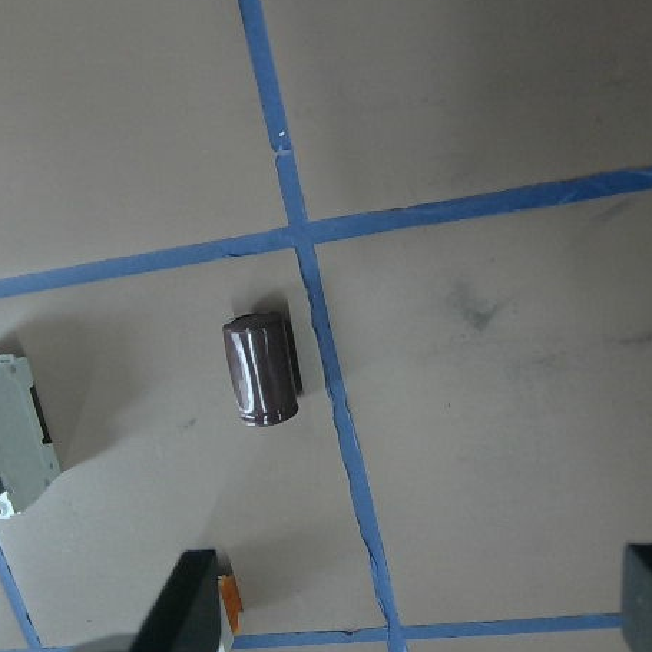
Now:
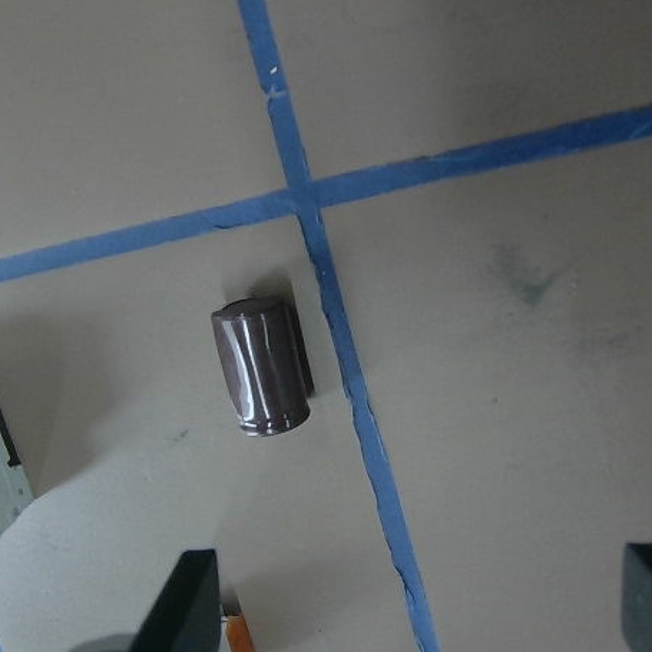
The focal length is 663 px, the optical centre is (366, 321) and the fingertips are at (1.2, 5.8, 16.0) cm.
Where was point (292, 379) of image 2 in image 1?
[286, 381]
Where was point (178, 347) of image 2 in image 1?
[192, 350]
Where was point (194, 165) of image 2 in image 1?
[213, 204]
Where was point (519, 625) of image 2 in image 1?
[462, 590]
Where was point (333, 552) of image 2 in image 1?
[311, 525]
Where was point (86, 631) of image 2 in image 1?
[98, 588]
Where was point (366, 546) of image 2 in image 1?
[339, 521]
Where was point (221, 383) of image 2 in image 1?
[227, 381]
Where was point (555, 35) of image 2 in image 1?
[503, 120]
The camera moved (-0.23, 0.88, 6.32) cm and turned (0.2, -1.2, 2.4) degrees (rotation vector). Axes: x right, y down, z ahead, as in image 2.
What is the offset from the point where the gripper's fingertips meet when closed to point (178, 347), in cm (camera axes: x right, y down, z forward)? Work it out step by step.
Same point in image 1: (192, 350)
Lens distortion: small
Corrected for the turn = (192, 350) rotated by (-0.2, 1.2, -2.4) degrees = (208, 359)
Parallax in x = 208 - 178 = 30 px
Pixels from centre = 208 - 366 = -158 px
Depth = (focal length × move right - pixels from centre × move ahead) / parallax = (663 × (-0.23) - (-158) × 6.32) / 30 = (-152.49 - (-998.56)) / 30 = 846.07 / 30 = 28.2 cm
Right of the camera = (x - centre x) × depth / focal length = (178 - 366) × 28.2 / 663 = -8.0 cm
Down from the camera = (y - centre y) × depth / focal length = (347 - 321) × 28.2 / 663 = 1.1 cm
Offset = (right, down, depth) - fingertips = (-8.0, 1.1, 28.2) - (1.2, 5.8, 16.0) = (-9.2, -4.7, 12.2) cm
Would the fingertips close on that exact spot? no
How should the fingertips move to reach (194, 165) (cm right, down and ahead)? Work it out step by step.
Same point in image 1: (213, 204)
Lens distortion: small
Corrected for the turn = (213, 204) rotated by (-0.2, 1.2, -2.4) degrees = (223, 213)
Parallax in y = 213 - 165 = 48 px
Pixels from centre = 213 - 321 = -108 px
Depth = (focal length × move down - pixels from centre × move ahead) / parallax = (663 × 0.88 - (-108) × 6.32) / 48 = (583.44 - (-682.56)) / 48 = 1266 / 48 = 26.4 cm
Right of the camera = (x - centre x) × depth / focal length = (194 - 366) × 26.4 / 663 = -6.8 cm
Down from the camera = (y - centre y) × depth / focal length = (165 - 321) × 26.4 / 663 = -6.2 cm
Offset = (right, down, depth) - fingertips = (-6.8, -6.2, 26.4) - (1.2, 5.8, 16.0) = (-8.0, -12.0, 10.4) cm
Would the fingertips close on that exact spot? no
